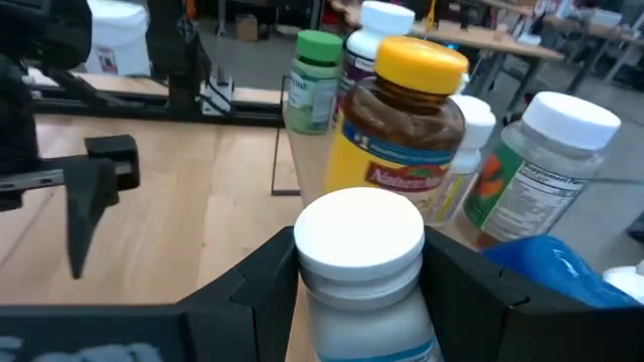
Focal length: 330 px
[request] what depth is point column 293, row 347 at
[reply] 12.3 in
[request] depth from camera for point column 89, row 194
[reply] 8.8 in
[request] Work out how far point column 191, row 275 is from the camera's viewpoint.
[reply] 14.0 in
